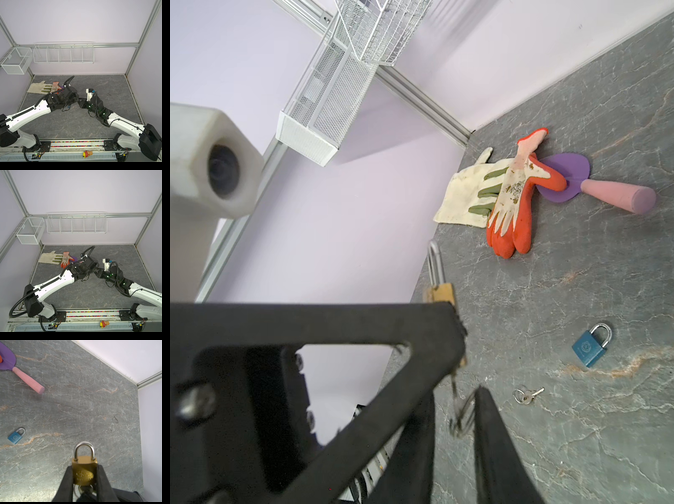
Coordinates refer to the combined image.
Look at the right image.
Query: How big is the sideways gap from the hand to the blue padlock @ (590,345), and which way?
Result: right 141 mm
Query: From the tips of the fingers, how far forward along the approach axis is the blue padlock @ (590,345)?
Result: 148 mm
